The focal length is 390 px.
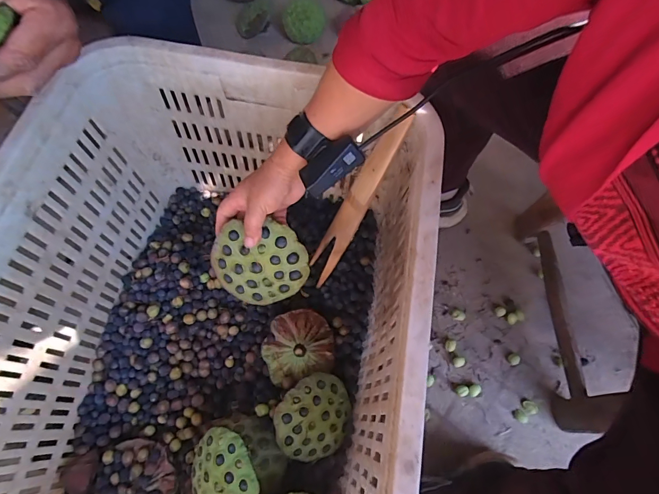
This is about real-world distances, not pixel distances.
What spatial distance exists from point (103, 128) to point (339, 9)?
2.580ft

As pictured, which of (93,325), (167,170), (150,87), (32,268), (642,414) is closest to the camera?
(642,414)

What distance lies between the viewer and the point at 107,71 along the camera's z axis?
0.519 metres

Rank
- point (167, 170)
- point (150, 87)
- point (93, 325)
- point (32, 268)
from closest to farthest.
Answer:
point (32, 268) < point (150, 87) < point (93, 325) < point (167, 170)

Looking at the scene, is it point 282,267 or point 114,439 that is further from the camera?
point 114,439

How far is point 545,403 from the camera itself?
691 millimetres

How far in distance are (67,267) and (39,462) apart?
27.9 centimetres

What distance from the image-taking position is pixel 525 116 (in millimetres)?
496

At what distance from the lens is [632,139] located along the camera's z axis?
0.731 feet

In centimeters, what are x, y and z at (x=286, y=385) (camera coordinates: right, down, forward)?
(-6.5, 20.6, 58.3)

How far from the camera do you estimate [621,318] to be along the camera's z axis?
0.767m

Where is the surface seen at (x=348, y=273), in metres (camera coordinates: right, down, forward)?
(0.032, 0.045, 0.663)

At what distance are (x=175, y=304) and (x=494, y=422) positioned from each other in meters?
0.583

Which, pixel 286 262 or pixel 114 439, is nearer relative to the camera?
pixel 286 262

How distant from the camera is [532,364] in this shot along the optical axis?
728 mm

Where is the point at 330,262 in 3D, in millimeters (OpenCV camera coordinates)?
(1, 24, 633)

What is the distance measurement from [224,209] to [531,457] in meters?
0.630

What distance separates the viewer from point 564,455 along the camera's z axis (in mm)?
650

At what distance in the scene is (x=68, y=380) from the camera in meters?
0.583

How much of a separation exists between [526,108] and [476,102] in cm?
6.4

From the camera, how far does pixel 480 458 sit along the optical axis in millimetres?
658

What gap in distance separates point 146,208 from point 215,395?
1.144ft

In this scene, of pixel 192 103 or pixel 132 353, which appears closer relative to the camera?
pixel 192 103
